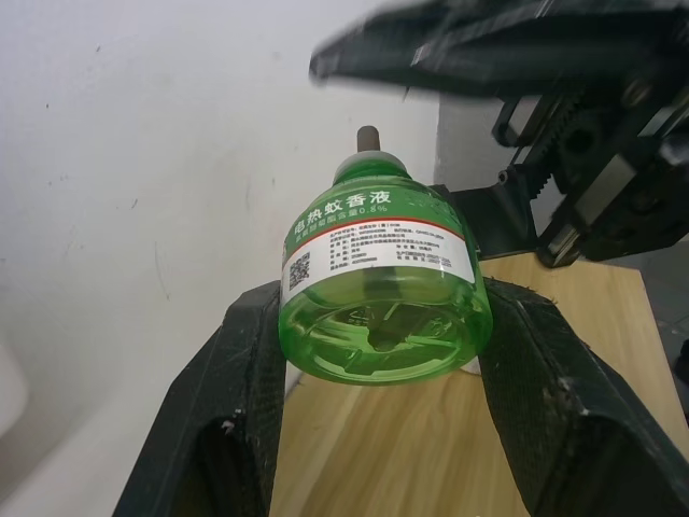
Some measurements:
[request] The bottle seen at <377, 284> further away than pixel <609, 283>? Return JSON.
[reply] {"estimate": false}
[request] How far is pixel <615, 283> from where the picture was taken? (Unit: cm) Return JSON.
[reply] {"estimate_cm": 46.9}
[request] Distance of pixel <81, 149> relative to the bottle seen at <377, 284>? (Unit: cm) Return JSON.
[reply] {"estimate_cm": 13.5}
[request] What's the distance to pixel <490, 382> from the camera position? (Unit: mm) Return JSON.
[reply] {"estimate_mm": 87}
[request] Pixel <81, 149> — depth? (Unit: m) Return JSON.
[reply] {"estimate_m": 0.149}
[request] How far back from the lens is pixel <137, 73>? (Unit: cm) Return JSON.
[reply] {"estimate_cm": 16.5}
